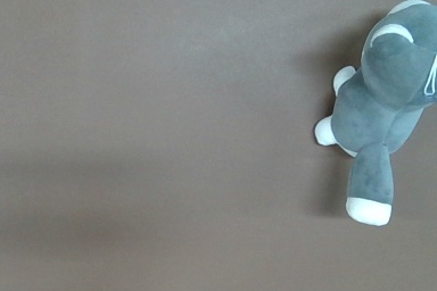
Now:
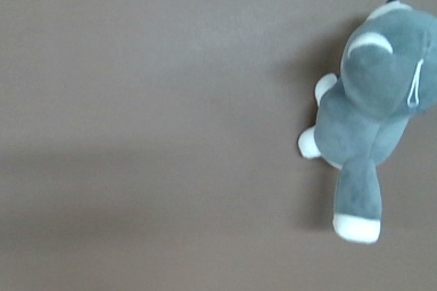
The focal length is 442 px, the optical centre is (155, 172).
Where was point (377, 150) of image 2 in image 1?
[391, 138]
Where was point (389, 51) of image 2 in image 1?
[410, 41]
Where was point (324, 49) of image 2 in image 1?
[344, 42]
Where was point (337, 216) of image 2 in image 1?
[350, 199]
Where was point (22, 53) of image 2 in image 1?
[56, 31]
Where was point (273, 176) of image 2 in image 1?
[289, 162]
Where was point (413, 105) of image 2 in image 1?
[429, 94]
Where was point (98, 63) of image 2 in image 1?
[128, 44]
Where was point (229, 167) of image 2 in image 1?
[247, 151]
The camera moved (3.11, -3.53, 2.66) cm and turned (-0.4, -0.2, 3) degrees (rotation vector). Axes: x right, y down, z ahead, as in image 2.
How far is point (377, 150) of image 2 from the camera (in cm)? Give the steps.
In image 1: (391, 138)
Lens distortion: small
Without the rotation = (391, 138) rotated by (0.4, 0.2, -3) degrees = (391, 122)
Parallax in y = 122 − 150 = -28 px
Pixels from centre = 122 − 172 = -50 px
Depth = (focal length × move down − pixels from centre × move ahead) / parallax = (442 × (-3.53) − (-50) × 2.66) / (-28) = (-1560.26 − (-133)) / (-28) = -1427.26 / (-28) = 51.0 cm
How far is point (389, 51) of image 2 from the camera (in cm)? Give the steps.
In image 1: (410, 41)
Lens distortion: small
Without the rotation = (410, 41) rotated by (0.4, 0.2, -3) degrees = (405, 24)
Parallax in y = 24 − 51 = -27 px
Pixels from centre = 24 − 172 = -148 px
Depth = (focal length × move down − pixels from centre × move ahead) / parallax = (442 × (-3.53) − (-148) × 2.66) / (-27) = (-1560.26 − (-393.68)) / (-27) = -1166.58 / (-27) = 43.2 cm
